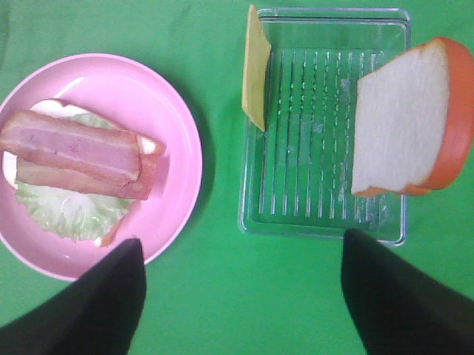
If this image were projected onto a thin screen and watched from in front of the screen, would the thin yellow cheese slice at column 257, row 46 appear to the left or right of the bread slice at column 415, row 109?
Left.
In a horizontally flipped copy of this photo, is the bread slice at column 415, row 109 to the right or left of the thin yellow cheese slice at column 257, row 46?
Left.
